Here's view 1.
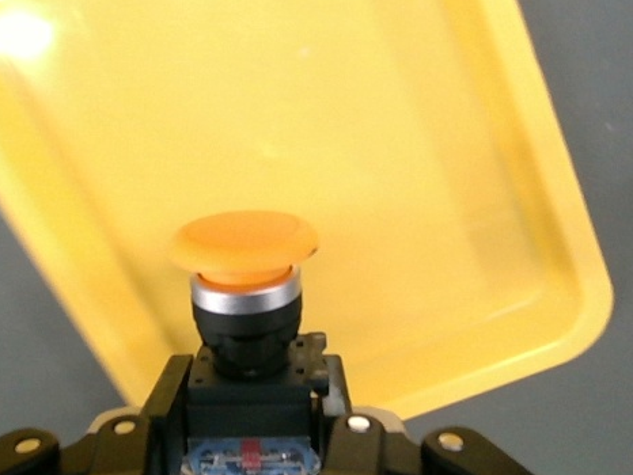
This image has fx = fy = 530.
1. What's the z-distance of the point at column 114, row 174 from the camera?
28.0 cm
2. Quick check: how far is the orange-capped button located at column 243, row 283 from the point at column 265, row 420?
3.6 cm
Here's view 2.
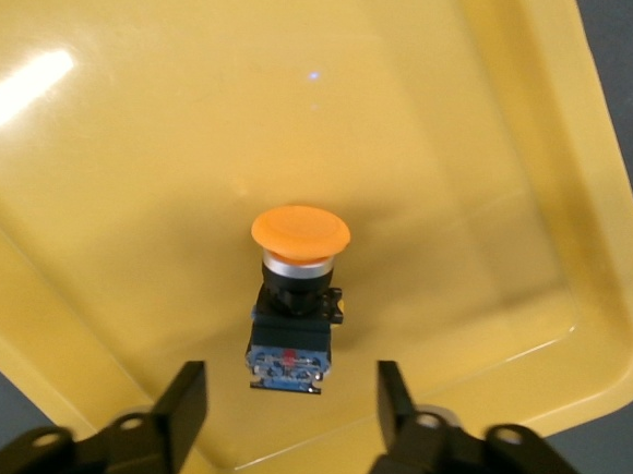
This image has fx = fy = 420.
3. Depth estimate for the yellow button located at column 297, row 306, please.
17.2 cm
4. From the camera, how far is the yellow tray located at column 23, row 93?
16.8 cm
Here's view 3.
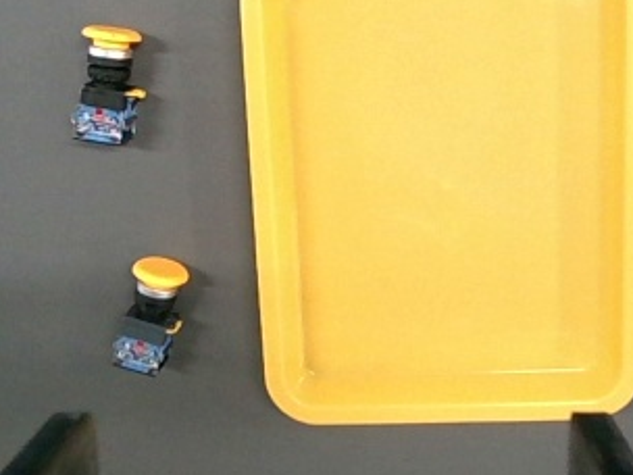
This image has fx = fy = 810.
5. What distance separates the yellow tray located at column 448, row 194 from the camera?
56.4 cm
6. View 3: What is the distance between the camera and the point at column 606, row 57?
52.6 cm
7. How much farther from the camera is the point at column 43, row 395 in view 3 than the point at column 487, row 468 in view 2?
54.7 cm
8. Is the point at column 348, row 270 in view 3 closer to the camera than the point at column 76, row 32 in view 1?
nope
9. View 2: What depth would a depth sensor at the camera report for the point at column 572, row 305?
20.1 cm
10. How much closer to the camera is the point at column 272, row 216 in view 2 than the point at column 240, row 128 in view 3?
39.9 cm
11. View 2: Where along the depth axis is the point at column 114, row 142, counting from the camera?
17.5 cm
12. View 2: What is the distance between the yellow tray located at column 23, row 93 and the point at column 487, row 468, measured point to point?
20.7 cm
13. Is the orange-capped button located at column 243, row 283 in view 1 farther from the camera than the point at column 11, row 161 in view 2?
nope
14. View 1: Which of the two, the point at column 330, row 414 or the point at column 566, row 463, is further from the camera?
the point at column 566, row 463
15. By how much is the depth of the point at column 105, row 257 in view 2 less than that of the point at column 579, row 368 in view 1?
13.4 cm
